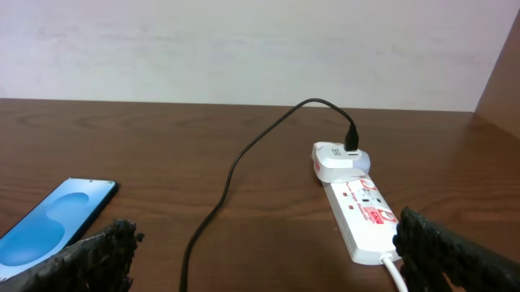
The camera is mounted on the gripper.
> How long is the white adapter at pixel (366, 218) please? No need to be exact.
about 16 cm
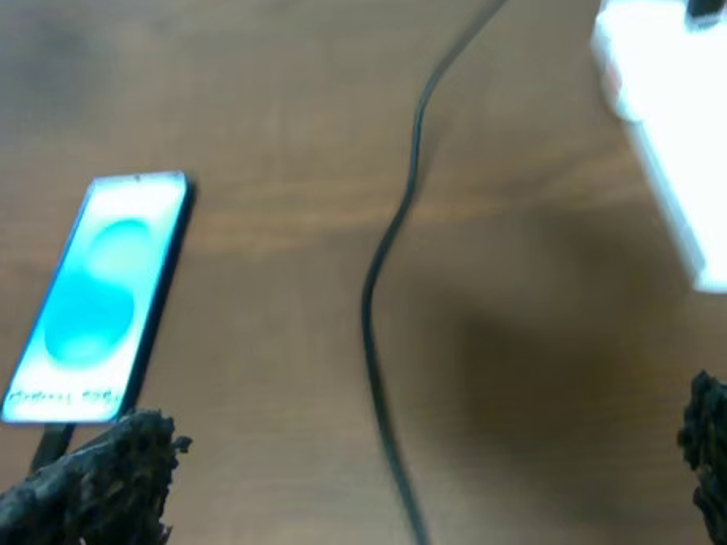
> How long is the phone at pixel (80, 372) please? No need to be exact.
about 16 cm
